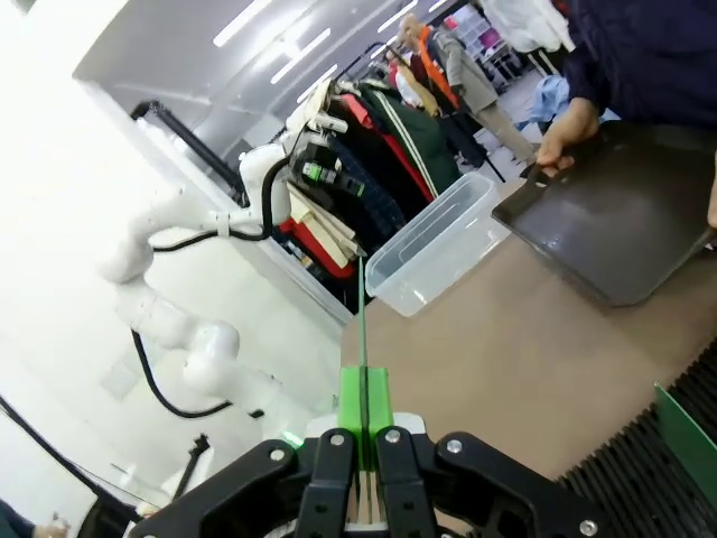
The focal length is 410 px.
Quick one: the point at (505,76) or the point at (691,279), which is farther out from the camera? The point at (505,76).
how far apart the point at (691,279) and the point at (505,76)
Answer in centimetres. Approximately 722 centimetres.
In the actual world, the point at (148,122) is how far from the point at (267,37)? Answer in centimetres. Approximately 209 centimetres.
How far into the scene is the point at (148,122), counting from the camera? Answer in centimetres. Approximately 203 centimetres.
